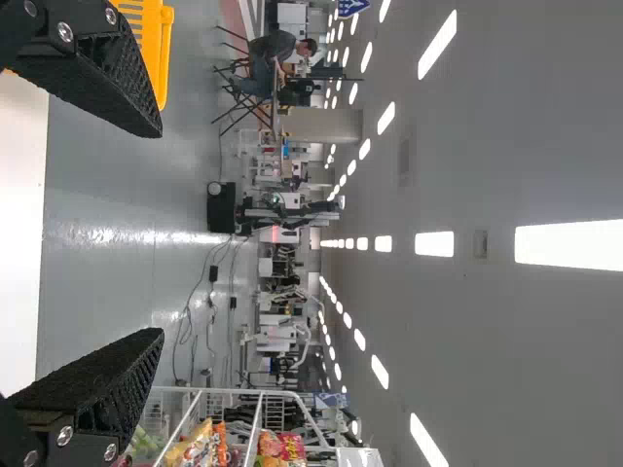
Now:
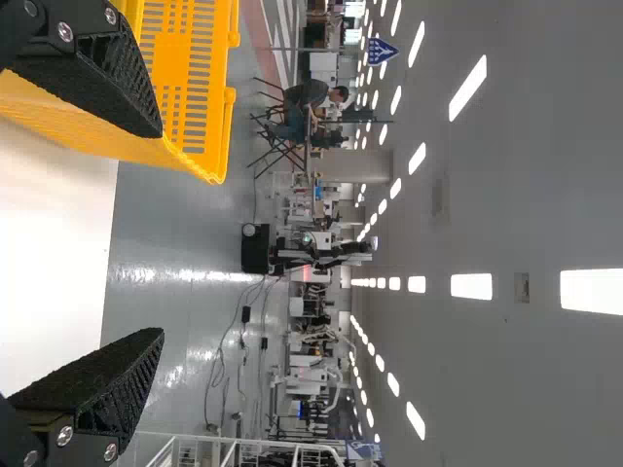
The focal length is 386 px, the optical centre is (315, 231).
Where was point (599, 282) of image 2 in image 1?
[550, 237]
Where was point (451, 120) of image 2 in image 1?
[420, 78]
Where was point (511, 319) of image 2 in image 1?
[470, 275]
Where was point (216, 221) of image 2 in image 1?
[179, 178]
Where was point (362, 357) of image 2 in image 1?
[331, 315]
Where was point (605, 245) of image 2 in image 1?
[558, 202]
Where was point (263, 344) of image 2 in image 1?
[232, 304]
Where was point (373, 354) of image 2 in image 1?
[341, 312]
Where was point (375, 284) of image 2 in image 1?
[343, 245]
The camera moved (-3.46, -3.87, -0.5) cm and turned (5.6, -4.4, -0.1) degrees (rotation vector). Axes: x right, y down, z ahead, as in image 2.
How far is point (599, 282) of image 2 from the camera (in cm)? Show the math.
Match in image 1: (550, 237)
Lens distortion: small
With the camera's turn undone = (550, 237) rotated by (-5.6, 4.4, 0.1) degrees = (594, 277)
Disparity in x = 594 − 599 = -5 px, too small to triangulate
Depth by eye ≈ 234.7 cm
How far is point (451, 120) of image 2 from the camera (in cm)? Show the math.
Match in image 1: (420, 78)
Lens distortion: small
With the camera's turn undone = (420, 78) rotated by (-5.6, 4.4, 0.1) degrees = (449, 117)
Disparity in y = 117 − 120 = -3 px, too small to triangulate
Depth by eye ≈ 523.7 cm
